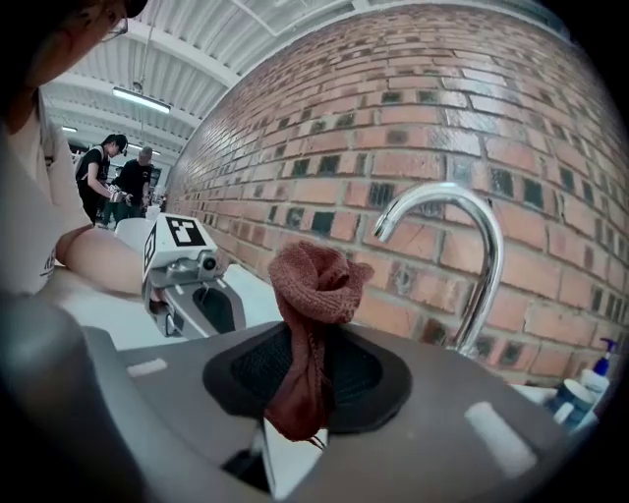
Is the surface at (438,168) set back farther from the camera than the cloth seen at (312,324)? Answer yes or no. yes
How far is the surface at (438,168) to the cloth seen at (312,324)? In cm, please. Just about 28.2 cm.
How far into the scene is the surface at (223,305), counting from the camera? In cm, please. It's 15.9 cm away.
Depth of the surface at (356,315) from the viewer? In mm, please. The camera is 234 mm from the surface at (356,315).
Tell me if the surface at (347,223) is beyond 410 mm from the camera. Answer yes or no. no
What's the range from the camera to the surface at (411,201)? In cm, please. It's roughly 12.7 cm from the lens.
